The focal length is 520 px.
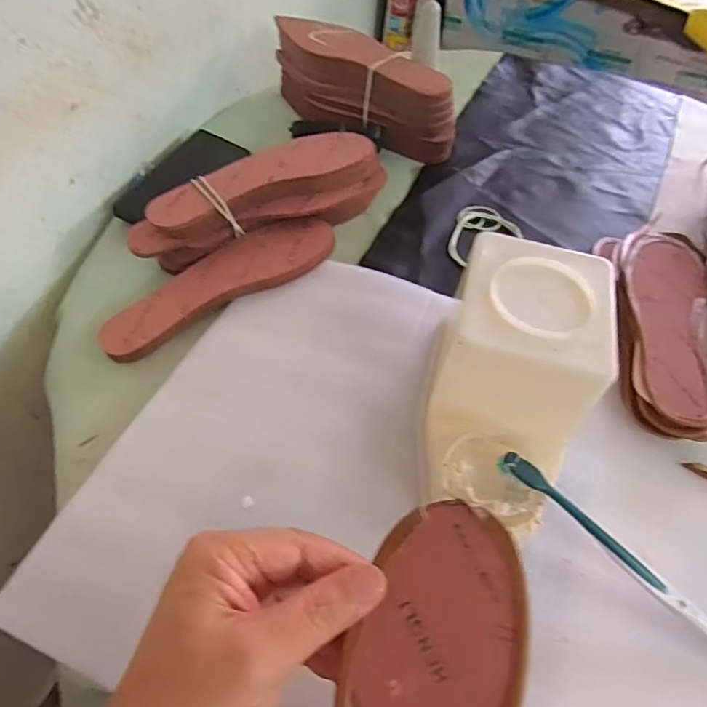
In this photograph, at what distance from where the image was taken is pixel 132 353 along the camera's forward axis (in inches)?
17.27

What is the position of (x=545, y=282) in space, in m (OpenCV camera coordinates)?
(0.130, -0.048, 0.348)

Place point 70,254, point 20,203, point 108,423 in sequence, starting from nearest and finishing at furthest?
point 108,423 < point 20,203 < point 70,254

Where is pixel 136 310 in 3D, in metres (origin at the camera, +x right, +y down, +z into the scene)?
(-0.193, -0.038, 0.458)

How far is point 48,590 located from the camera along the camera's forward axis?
1.037ft

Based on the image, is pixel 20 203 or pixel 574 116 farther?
pixel 574 116

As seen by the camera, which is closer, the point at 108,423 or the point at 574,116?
the point at 108,423

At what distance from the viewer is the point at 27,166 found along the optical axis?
1.492 feet

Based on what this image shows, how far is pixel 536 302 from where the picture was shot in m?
0.334

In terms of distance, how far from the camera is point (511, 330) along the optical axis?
31.8 centimetres

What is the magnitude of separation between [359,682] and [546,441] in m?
0.189

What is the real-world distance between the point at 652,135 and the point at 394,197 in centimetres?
39.0

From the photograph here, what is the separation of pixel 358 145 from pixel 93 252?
296 mm

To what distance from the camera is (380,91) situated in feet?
1.924

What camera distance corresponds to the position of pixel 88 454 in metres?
0.394

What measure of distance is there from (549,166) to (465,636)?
1.925ft

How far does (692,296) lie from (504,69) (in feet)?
1.591

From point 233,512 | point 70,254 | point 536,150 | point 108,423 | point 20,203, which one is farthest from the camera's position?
point 536,150

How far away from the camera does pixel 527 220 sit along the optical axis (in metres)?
0.583

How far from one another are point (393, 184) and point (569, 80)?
0.394 metres

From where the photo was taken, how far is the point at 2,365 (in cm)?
50.8

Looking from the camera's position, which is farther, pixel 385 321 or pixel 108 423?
pixel 385 321

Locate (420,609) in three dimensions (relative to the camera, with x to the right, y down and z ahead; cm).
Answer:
(2.9, 11.1, 22.4)
